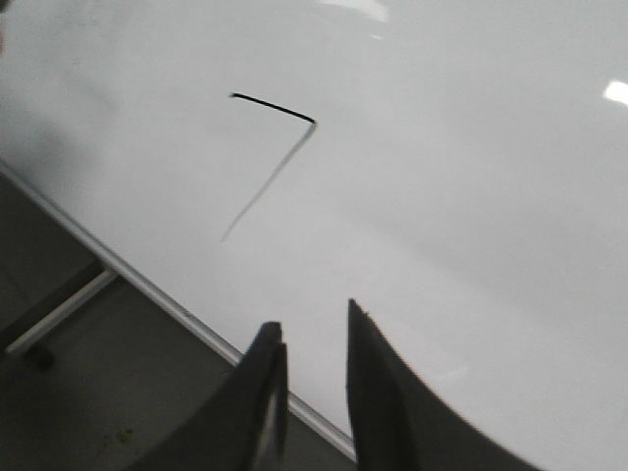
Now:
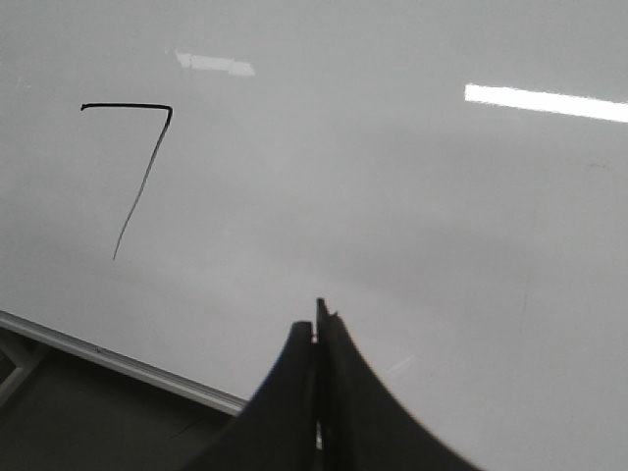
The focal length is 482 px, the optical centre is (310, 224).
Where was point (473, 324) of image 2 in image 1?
[564, 436]
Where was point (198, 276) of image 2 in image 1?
[296, 284]
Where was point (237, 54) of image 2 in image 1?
[398, 90]
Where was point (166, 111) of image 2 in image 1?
[309, 123]
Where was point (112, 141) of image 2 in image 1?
[250, 135]
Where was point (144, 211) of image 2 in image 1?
[262, 208]
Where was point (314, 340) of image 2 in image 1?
on the gripper
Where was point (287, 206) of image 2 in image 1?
[404, 253]
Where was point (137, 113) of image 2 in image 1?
[281, 116]
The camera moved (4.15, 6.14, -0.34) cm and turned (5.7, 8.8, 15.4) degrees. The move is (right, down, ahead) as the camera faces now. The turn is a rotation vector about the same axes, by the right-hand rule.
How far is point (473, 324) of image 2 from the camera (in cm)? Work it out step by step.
Same point in image 1: (564, 436)
Lens distortion: small
Without the rotation = (564, 436) rotated by (-5.7, -8.8, -15.4) degrees = (535, 412)
Parallax in y = 412 - 324 = 88 px
Pixels from centre = 412 - 224 = 188 px
Depth = (focal length · move down - pixels from centre · move ahead) / parallax = (482 · 6.14 - 188 · (-0.34)) / 88 = (2959.48 - (-63.92)) / 88 = 3023.4 / 88 = 34.4 cm
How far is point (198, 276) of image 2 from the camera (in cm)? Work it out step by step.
Same point in image 1: (296, 284)
Lens distortion: small
Without the rotation = (296, 284) rotated by (-5.7, -8.8, -15.4) degrees = (245, 346)
Parallax in y = 346 - 276 = 70 px
Pixels from centre = 346 - 224 = 122 px
Depth = (focal length · move down - pixels from centre · move ahead) / parallax = (482 · 6.14 - 122 · (-0.34)) / 70 = (2959.48 - (-41.48)) / 70 = 3000.96 / 70 = 42.9 cm
